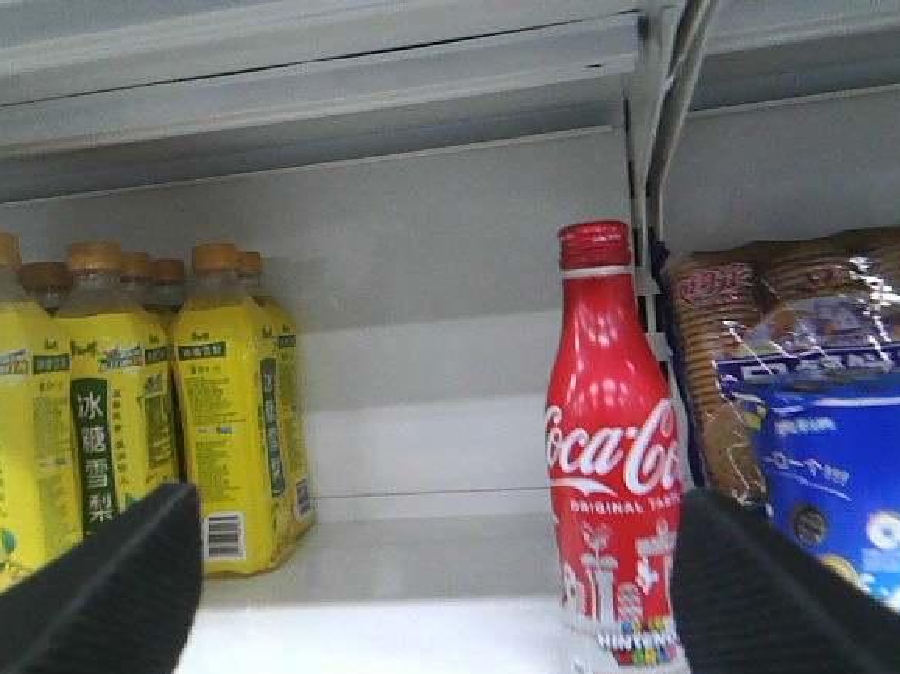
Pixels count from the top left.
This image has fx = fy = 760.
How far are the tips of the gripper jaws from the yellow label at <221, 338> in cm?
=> 39.2
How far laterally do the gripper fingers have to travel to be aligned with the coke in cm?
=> 6.4 to the right
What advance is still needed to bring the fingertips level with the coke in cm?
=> 15.0
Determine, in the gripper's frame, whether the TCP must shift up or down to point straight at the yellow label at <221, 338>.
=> down
